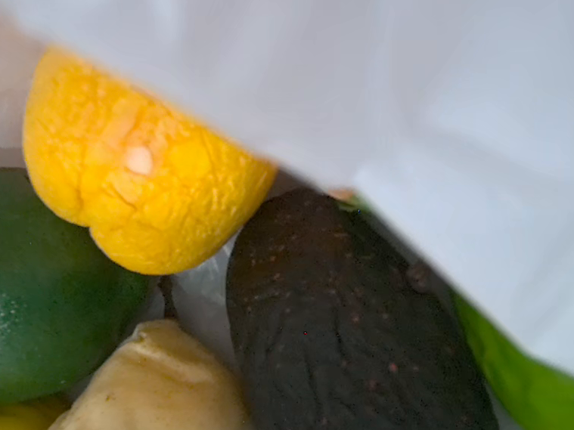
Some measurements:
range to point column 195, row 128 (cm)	11.4
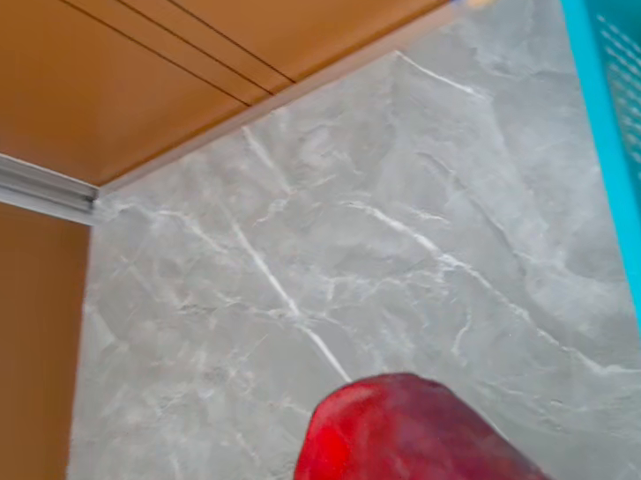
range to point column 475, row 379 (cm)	42.2
